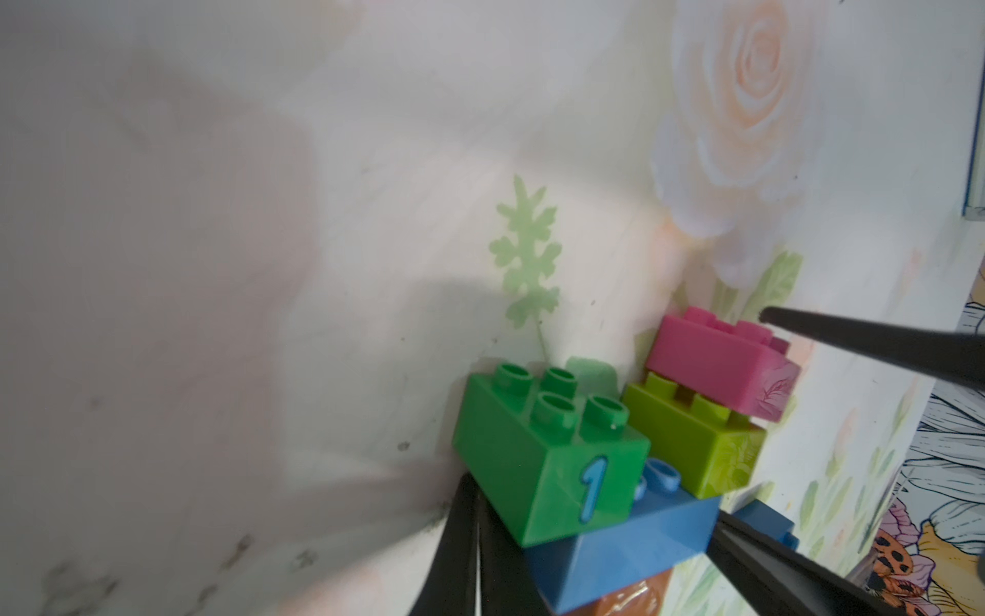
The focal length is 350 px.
Planning a pinch grasp on the green brick @ column 552, row 452: how wide is it? Tell me briefly.

3.7 cm

Looking at this photo, what's the depth of the green brick @ column 552, row 452? Tell me briefly.

About 6.4 cm from the camera.

Can the hand, opened 1.1 cm, get around the pink brick @ column 730, row 362?

no

Quick one: depth of the pink brick @ column 730, row 362? Tell me briefly.

10.4 cm or so.

